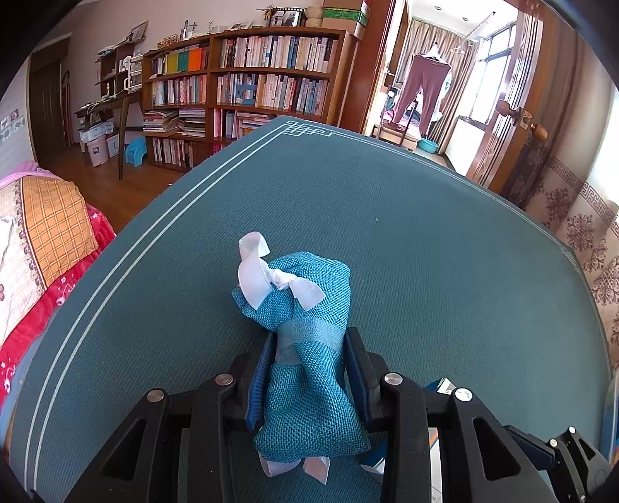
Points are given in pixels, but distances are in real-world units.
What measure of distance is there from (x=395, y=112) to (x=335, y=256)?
2.68 metres

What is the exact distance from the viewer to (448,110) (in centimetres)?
288.3

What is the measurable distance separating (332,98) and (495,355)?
120.6 centimetres

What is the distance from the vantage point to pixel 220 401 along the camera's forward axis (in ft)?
0.21

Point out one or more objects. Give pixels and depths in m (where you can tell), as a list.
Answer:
- white ribbon (267, 279): 0.104 m
- bed (43, 240)
- balcony doorway (437, 85): 1.584 m
- pouch (310, 348): 0.092 m

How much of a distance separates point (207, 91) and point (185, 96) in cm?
26.7

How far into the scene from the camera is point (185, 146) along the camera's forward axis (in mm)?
1439

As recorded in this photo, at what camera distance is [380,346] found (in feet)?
0.45

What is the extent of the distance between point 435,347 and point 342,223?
126 millimetres

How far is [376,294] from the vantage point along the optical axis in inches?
6.30

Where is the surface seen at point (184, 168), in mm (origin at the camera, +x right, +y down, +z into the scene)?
(-1010, -826, 1578)

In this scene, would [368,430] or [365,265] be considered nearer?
[368,430]

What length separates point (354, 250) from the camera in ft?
0.60

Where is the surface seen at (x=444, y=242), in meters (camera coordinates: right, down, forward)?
(0.134, -0.031, 0.213)

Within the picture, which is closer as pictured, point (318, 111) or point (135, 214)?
point (318, 111)

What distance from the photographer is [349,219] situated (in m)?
0.21

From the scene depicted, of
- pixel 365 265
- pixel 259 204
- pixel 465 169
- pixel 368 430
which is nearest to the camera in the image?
pixel 368 430

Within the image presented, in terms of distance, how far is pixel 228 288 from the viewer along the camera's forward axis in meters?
0.14
